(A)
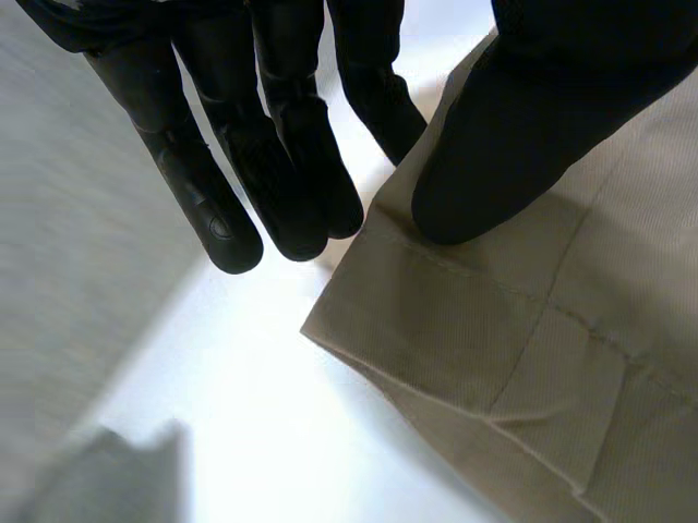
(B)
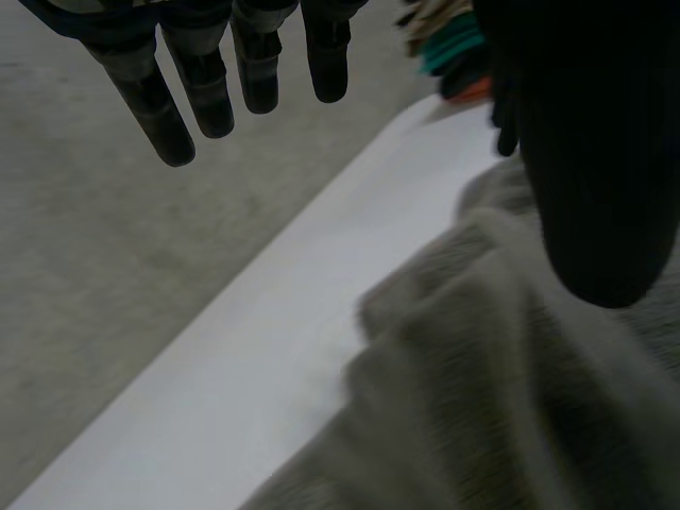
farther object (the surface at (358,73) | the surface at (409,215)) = The surface at (358,73).
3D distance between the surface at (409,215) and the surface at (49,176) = 502 mm.
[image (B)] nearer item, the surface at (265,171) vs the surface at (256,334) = The surface at (256,334).
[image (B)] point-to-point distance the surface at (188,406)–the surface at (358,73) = 739 mm.
